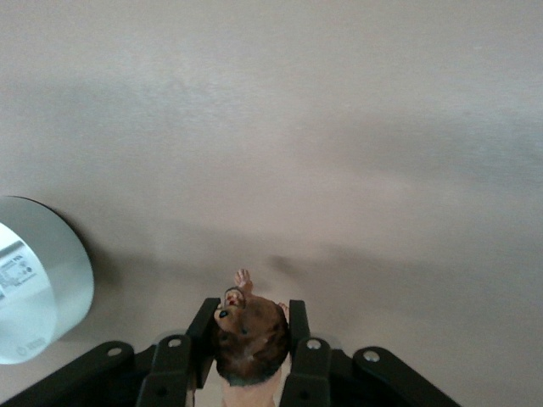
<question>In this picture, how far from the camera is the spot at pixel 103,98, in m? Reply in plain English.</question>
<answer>The distance from the camera to the spot at pixel 103,98 is 0.213 m.</answer>
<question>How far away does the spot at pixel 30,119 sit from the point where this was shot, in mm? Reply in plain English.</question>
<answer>Along the camera's viewing axis, the spot at pixel 30,119 is 225 mm out.</answer>
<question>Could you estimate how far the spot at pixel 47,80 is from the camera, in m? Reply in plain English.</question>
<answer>Looking through the camera, the spot at pixel 47,80 is about 0.216 m away.</answer>
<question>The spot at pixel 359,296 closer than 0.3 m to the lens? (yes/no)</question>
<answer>yes</answer>
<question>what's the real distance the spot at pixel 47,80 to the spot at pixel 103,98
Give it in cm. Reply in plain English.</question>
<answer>The vector from the spot at pixel 47,80 to the spot at pixel 103,98 has a length of 4.1 cm.</answer>
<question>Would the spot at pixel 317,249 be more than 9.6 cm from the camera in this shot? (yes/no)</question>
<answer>yes</answer>
